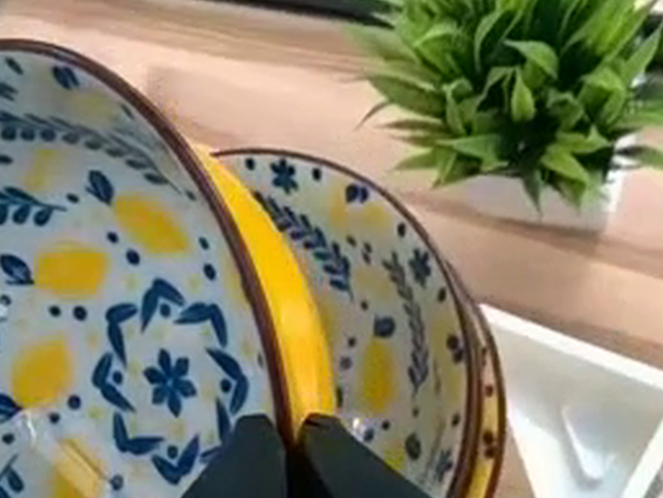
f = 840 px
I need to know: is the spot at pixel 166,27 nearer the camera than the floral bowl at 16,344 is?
no
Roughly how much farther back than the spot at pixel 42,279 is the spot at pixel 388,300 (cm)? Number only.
3.5
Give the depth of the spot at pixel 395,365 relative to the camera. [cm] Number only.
20.2
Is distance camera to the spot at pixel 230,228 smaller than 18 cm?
yes
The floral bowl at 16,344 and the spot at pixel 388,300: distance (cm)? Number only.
8.5
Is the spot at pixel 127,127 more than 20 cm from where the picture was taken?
no
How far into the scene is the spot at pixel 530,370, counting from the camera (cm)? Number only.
24.0
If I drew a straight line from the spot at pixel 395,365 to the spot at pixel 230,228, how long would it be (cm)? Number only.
10.0
